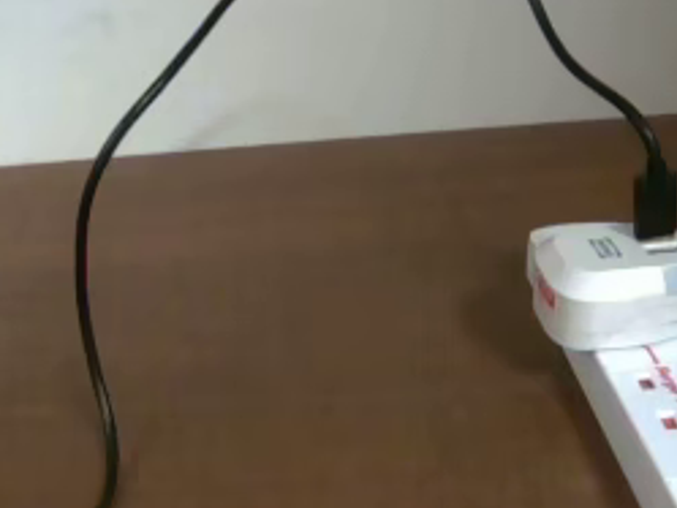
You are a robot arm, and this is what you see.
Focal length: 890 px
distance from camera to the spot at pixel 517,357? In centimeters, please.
about 40.6 centimeters
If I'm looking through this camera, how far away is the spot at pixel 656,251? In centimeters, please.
about 36.5 centimeters
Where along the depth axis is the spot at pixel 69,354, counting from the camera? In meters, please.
about 0.411 meters
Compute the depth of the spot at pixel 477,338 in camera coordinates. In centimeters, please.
about 41.9 centimeters
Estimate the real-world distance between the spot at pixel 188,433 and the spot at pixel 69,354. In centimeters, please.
about 8.7 centimeters
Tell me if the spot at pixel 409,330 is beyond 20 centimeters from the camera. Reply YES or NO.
YES
